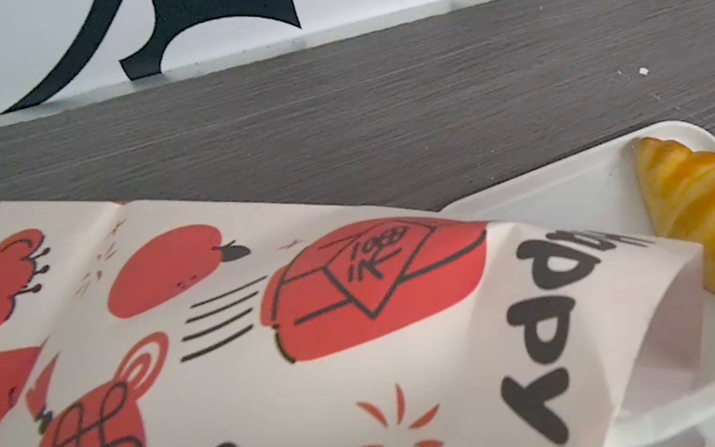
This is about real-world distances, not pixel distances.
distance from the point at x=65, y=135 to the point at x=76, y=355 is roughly 0.250 m
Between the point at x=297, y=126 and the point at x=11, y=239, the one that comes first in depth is the point at x=11, y=239.
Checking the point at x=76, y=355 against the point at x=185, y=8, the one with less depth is the point at x=76, y=355.
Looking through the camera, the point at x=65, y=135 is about 0.439 m away.
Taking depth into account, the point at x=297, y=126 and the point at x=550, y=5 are 0.216 m apart.
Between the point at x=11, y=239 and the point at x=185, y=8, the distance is 0.233 m.
